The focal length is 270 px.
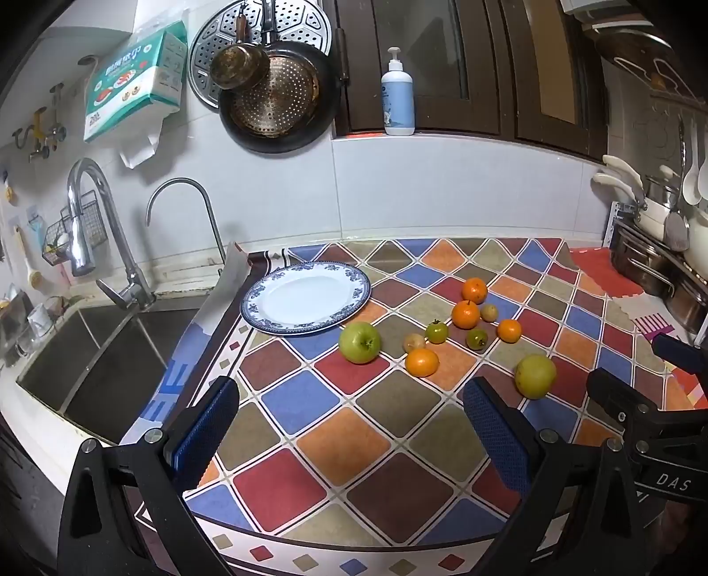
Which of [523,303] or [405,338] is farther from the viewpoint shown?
[523,303]

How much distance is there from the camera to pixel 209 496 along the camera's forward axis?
185 mm

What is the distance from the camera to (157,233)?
1.767 ft

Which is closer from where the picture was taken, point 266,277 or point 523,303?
point 523,303

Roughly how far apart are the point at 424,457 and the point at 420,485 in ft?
0.10

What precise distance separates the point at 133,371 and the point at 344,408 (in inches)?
15.84

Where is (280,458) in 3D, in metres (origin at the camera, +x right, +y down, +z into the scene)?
(-0.069, 0.153, 0.226)

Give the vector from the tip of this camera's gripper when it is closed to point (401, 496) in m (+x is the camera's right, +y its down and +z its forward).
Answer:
(0.043, 0.132, 0.056)

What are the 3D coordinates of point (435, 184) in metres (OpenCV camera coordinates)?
(0.167, -0.230, 0.484)

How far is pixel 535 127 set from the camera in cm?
43.5

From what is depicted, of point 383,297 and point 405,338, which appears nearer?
point 405,338

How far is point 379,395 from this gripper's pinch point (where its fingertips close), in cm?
17.1

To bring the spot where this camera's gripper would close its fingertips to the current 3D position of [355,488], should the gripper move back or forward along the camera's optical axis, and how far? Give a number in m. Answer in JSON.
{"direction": "forward", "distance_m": 0.067}

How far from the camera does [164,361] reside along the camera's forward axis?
38.8cm

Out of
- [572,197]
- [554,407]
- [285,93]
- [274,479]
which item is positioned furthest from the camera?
[572,197]

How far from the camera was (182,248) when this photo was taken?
1.857 feet

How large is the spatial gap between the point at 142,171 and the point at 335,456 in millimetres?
690

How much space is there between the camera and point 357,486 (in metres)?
0.20

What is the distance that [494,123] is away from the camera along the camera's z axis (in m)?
0.45

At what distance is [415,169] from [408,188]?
43 millimetres

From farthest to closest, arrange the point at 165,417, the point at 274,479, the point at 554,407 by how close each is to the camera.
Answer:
1. the point at 165,417
2. the point at 554,407
3. the point at 274,479

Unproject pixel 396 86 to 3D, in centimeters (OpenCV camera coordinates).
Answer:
(8.4, -39.2, 38.0)

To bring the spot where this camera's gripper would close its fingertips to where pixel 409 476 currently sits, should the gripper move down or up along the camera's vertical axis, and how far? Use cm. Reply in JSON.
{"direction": "down", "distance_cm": 12.1}

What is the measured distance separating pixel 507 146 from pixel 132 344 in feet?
2.88

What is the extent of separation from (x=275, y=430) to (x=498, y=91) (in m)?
0.75

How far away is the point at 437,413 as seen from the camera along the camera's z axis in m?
0.26

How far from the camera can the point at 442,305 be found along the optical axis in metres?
0.41
